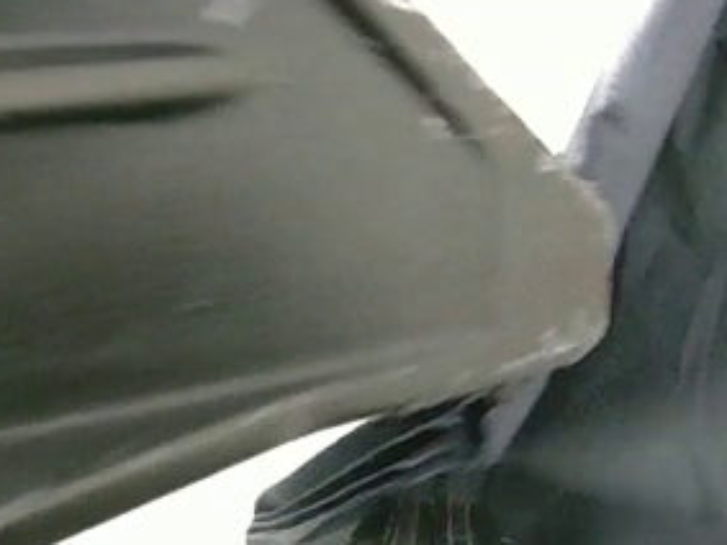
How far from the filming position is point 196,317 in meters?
0.061

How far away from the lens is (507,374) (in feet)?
0.248

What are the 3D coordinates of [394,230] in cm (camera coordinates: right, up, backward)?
(0.2, 0.3, -6.7)

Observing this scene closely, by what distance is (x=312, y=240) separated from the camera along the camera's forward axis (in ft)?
0.210

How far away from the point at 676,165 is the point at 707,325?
0.074 feet

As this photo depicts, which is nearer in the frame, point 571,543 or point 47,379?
point 47,379

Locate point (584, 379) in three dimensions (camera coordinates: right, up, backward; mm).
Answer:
(31, -15, -142)

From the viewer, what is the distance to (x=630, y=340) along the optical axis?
5.46 inches

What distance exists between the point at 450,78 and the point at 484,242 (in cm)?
1.2

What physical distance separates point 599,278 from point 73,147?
4.1cm

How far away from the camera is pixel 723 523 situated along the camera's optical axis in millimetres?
130

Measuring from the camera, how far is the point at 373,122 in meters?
0.064

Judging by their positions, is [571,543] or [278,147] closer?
[278,147]

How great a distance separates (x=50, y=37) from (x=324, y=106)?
16 millimetres

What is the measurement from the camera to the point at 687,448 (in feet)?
0.436

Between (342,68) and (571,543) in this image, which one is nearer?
(342,68)

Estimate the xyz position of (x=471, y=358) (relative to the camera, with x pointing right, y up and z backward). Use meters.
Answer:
(0.008, -0.006, -0.073)

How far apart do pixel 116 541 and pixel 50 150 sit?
0.224 m

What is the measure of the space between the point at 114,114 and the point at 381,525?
0.264 ft

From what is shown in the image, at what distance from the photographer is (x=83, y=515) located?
5.8 cm

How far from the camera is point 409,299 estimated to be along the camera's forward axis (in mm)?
69
